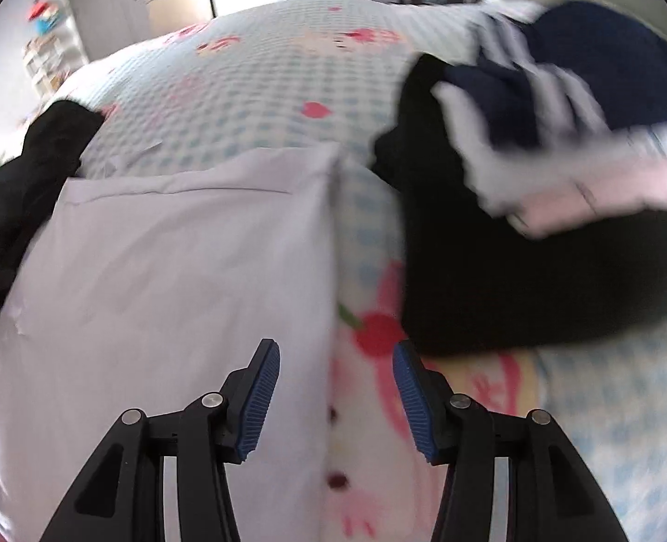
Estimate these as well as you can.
How far does pixel x=425, y=175 lie from the point of view of this shot?
[A] 16.9 cm
[B] 8.1 cm
Answer: [A] 16.9 cm
How far does pixel x=323, y=170 lie from the point of view of this shot?
[A] 15.0 cm
[B] 25.2 cm
Answer: [B] 25.2 cm
How far does pixel x=135, y=417 lie from the point of view of this shot?
[A] 2.8 cm
[B] 1.3 cm
[C] 6.2 cm
Answer: [C] 6.2 cm
How far does pixel x=232, y=391 lie from the point of view of this shot?
[A] 18.0 cm
[B] 1.9 cm
[C] 4.0 cm
[D] 8.5 cm
Answer: [D] 8.5 cm
How far does pixel x=129, y=338 lie from the point of view of this shot?
[A] 16.9 cm
[B] 36.8 cm
Answer: [A] 16.9 cm
How far does pixel x=431, y=290 lie from the point of view of this shot?
[A] 9.4 cm
[B] 16.7 cm
Answer: [B] 16.7 cm
Estimate depth: pixel x=306, y=450.
[A] 14.9 cm
[B] 28.4 cm
Answer: [A] 14.9 cm
